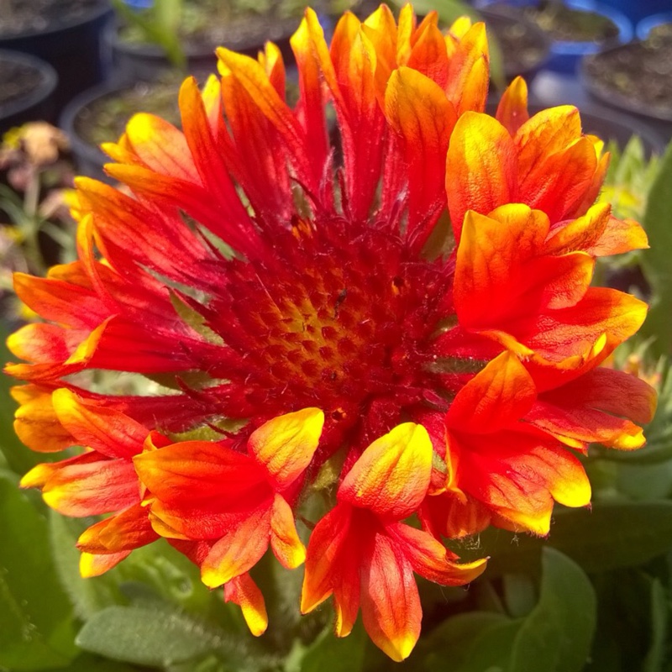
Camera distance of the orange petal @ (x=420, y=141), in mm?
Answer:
about 129 millimeters
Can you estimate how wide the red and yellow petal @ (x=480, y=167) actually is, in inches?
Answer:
about 0.3 inches
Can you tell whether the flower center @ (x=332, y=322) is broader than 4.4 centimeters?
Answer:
no
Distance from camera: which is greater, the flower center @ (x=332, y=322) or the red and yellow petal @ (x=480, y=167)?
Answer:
the flower center
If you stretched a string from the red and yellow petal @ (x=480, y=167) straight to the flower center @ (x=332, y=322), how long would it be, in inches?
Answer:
about 1.4 inches
